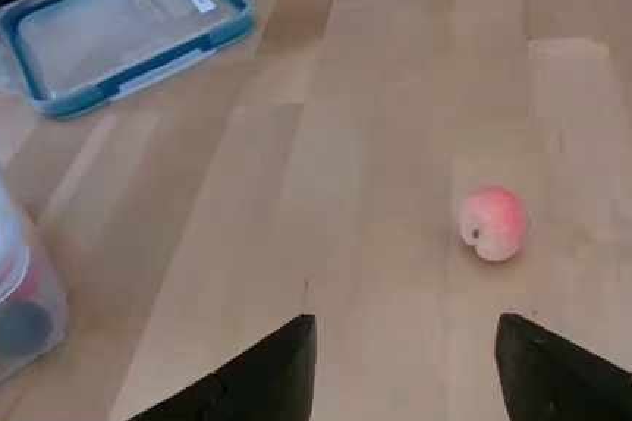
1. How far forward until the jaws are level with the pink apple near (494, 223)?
99mm
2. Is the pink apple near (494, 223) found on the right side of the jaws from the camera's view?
yes
